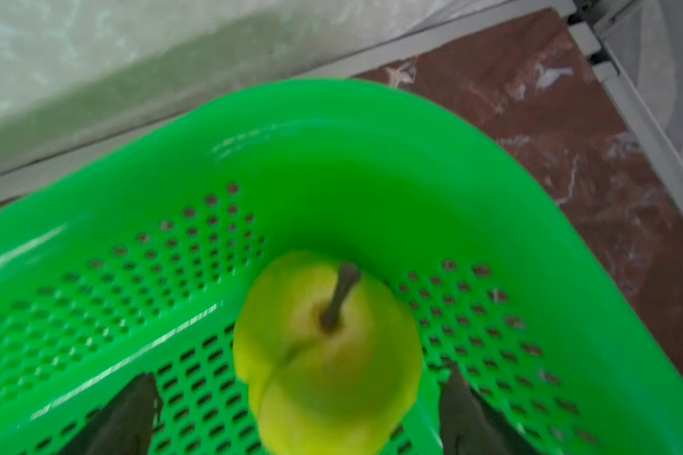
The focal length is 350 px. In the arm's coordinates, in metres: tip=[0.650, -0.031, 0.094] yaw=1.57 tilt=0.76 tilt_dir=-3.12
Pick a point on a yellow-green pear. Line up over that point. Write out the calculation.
Yellow-green pear: pixel (324, 362)
Spot straight below the gripper: (297, 378)
Error right in the picture ~ 0.009 m
Error up in the picture ~ 0.005 m
Picture right, in the arm's axes = (cos(yaw), sin(yaw)) = (cos(1.57), sin(1.57)) = (0.001, 1.000)
Picture up, in the arm's axes = (-sin(yaw), cos(yaw)) = (-1.000, 0.001)
Move = error right * picture right + error up * picture up = 0.009 * (0.001, 1.000) + 0.005 * (-1.000, 0.001) = (-0.005, 0.009) m
Target = tip + move = (0.650, -0.031) + (-0.005, 0.009) = (0.645, -0.022) m
Length of the move = sqrt((-0.005)**2 + 0.009**2) = 0.010 m
Lined up already (within 0.02 m)? 0.010 < 0.02, so yes
